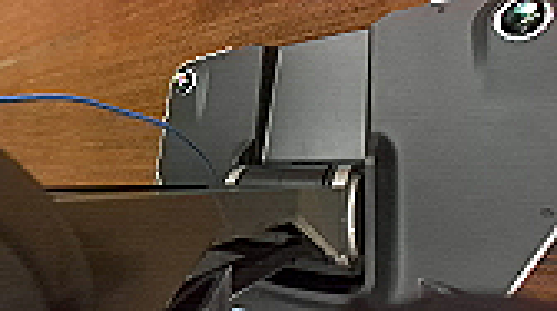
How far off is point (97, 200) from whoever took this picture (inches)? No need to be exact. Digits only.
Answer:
5
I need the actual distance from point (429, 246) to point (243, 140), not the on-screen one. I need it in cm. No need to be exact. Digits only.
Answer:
32
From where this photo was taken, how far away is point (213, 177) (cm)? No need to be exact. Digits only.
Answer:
54
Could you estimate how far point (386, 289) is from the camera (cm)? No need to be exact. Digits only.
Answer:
36
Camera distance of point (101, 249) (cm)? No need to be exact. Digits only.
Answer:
12
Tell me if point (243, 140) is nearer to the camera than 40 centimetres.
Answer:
no
